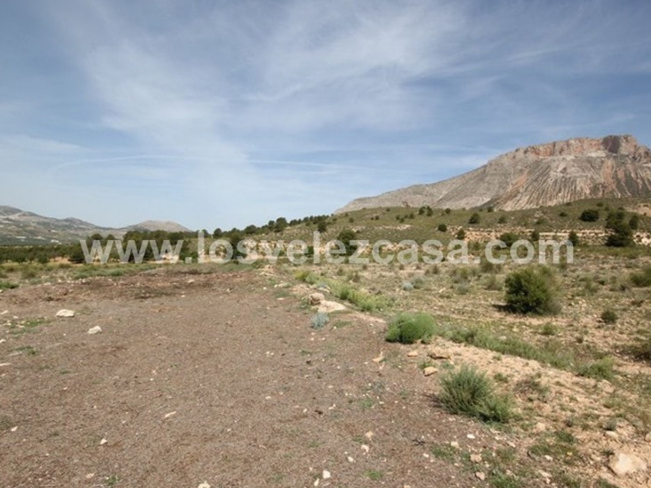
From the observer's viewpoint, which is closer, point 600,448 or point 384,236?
point 600,448

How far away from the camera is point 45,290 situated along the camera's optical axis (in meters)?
15.1

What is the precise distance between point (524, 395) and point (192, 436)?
4.51 meters

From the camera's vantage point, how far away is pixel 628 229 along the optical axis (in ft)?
117

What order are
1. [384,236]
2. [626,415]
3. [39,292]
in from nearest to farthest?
[626,415], [39,292], [384,236]

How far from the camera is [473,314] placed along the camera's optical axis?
487 inches

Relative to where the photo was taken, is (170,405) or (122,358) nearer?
(170,405)

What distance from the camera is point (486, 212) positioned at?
58.0 metres

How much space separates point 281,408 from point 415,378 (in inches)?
88.6

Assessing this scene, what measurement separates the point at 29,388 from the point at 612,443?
8.04 metres

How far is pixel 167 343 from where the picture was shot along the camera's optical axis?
28.4 feet

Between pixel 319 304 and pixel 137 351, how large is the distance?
16.9 feet

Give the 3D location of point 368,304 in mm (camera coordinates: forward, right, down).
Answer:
(11397, 1276, 1820)

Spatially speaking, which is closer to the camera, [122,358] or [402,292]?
[122,358]

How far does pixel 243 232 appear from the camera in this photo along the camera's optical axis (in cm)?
5639

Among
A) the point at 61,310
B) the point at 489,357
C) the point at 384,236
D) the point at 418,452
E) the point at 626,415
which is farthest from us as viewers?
the point at 384,236

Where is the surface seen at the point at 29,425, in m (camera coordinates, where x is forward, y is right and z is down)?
(4.91, -3.78, 2.33)

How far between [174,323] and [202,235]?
1613 inches

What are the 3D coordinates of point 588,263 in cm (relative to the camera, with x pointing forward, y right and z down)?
(2463, 1693, 130)

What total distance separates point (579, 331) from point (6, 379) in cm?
1278

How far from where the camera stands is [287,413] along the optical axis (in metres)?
5.11

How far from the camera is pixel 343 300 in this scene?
1299cm

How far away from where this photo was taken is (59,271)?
23.7 metres
